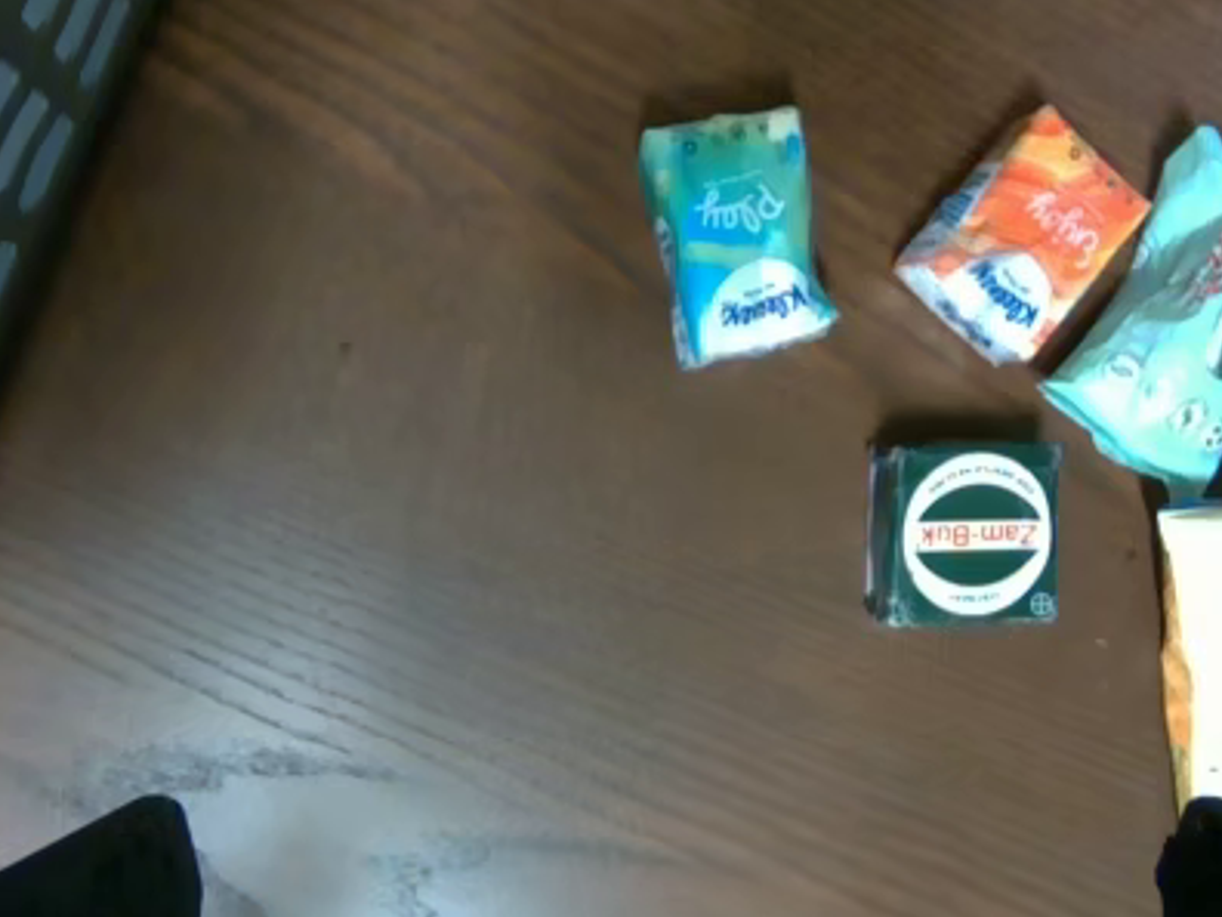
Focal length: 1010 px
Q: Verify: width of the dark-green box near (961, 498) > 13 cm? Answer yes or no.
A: No
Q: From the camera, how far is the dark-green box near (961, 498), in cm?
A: 34.0 cm
